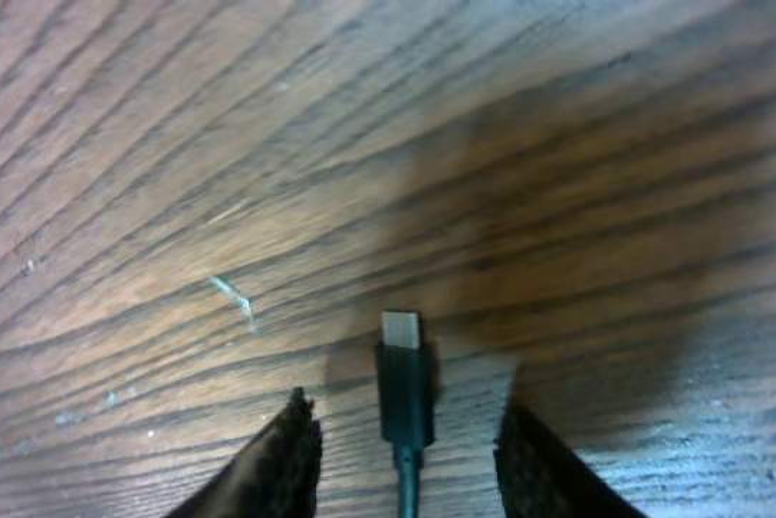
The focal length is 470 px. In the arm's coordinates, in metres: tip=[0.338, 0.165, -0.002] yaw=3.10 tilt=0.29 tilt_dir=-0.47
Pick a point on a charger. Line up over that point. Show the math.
Charger: pixel (401, 377)
Where the gripper would land: (418, 428)
Error right in the image ≈ -0.003 m
Error up in the image ≈ 0.012 m
Image right, in the arm's axes = (cos(yaw), sin(yaw)) = (cos(3.10), sin(3.10)) = (-0.999, 0.042)
Image up, in the arm's axes = (-sin(yaw), cos(yaw)) = (-0.042, -0.999)
Move = error right × image right + error up × image up = -0.003 × (-0.999, 0.042) + 0.012 × (-0.042, -0.999) = (0.002, -0.012) m
Goal = tip + move = (0.338, 0.165) + (0.002, -0.012) = (0.340, 0.153) m
Distance to move = √(0.002² + (-0.012)²) = 0.012 m
Lined up before moving (within 0.02 m)? 0.012 < 0.02, so yes
